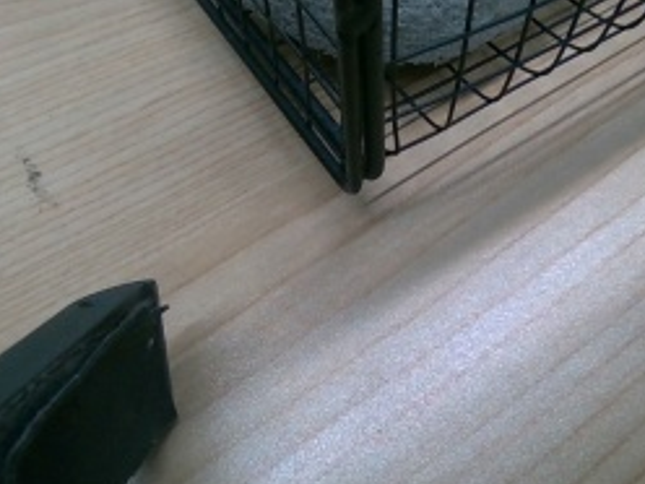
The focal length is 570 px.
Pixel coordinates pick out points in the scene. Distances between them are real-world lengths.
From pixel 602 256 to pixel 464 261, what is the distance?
0.088ft

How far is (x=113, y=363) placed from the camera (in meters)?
0.072

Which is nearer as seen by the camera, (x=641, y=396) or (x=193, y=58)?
(x=641, y=396)

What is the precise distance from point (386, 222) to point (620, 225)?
47 mm

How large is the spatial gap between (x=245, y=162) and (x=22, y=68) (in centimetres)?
6.3

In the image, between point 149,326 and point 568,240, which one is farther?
point 568,240

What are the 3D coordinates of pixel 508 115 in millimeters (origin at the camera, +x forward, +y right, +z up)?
(123, 42, 28)

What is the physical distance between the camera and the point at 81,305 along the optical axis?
0.077 m

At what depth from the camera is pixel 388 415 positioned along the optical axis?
0.309 ft

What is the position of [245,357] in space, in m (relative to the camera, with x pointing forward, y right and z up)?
(0.102, -0.013, -0.021)

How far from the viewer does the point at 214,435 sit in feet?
0.314

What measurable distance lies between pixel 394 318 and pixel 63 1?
122 mm

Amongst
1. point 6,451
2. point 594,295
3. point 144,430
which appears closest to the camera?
point 6,451

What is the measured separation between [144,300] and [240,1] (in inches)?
2.95

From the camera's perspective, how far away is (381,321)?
0.336 feet

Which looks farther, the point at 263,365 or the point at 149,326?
the point at 263,365

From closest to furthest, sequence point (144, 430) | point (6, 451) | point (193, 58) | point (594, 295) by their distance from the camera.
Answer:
1. point (6, 451)
2. point (144, 430)
3. point (594, 295)
4. point (193, 58)

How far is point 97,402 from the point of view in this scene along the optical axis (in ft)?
0.227

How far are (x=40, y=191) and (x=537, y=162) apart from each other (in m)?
0.105

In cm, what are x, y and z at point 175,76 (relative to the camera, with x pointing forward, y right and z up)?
(13.8, -3.4, 3.8)

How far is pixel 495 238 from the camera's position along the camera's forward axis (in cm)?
10.9

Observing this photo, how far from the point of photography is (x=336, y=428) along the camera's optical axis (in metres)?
0.094

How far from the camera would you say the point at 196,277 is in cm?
11.1
